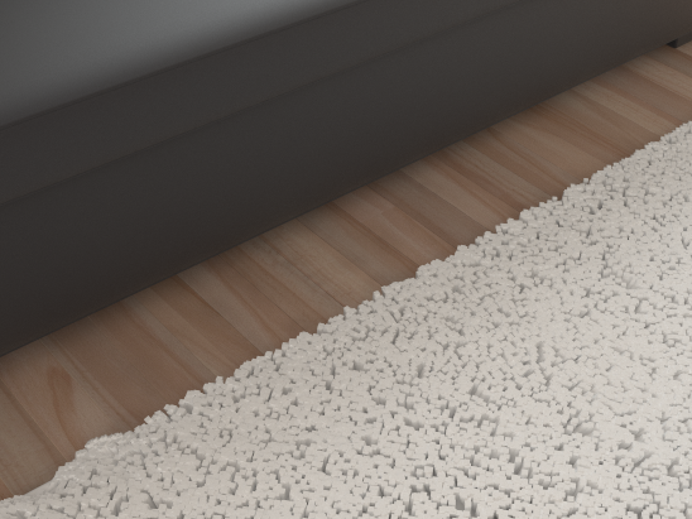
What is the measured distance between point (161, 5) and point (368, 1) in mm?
328

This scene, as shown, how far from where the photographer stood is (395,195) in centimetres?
212

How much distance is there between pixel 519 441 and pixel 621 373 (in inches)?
9.1

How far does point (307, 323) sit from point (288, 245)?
209 mm

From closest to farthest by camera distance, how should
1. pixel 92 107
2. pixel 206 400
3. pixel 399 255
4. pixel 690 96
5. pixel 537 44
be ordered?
1. pixel 92 107
2. pixel 206 400
3. pixel 399 255
4. pixel 537 44
5. pixel 690 96

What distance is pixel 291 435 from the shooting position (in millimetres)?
1610

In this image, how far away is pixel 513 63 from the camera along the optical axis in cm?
213

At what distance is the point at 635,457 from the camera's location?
158cm

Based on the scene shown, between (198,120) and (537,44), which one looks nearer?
(198,120)

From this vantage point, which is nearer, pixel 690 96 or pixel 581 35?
pixel 581 35

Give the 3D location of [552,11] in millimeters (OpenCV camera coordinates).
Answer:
(403, -484, 2136)

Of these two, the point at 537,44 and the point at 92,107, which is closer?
the point at 92,107

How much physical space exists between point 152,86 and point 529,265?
0.72m

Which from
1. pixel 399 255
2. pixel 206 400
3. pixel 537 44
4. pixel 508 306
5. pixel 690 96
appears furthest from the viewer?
pixel 690 96

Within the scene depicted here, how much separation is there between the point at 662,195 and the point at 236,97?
0.87 m

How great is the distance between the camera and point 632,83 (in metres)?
2.46

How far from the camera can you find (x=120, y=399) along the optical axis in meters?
1.70

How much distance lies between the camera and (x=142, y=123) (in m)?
1.59

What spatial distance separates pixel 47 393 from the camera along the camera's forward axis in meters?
1.71

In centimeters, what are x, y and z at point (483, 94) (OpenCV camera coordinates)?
(26, -32, 212)

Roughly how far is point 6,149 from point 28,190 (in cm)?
8

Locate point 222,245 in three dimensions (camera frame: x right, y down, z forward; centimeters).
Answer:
(-21, -2, 188)

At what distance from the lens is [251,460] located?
5.16ft
